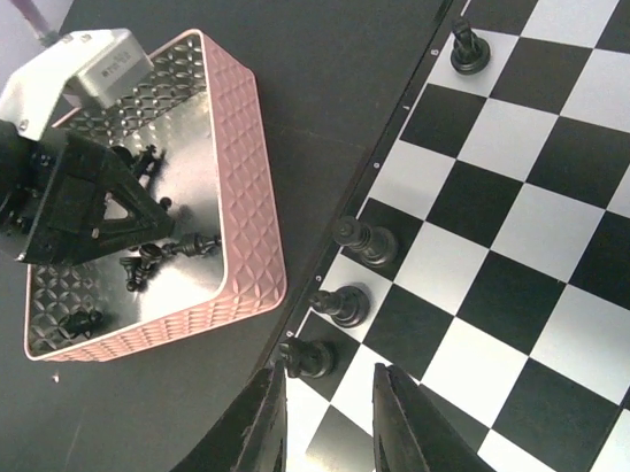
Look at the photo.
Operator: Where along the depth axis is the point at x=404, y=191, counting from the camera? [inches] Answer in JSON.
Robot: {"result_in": 8.4}
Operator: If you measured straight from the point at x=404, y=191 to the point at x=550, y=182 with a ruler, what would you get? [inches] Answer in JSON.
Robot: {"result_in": 2.5}
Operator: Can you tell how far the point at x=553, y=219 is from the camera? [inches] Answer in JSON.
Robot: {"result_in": 7.0}
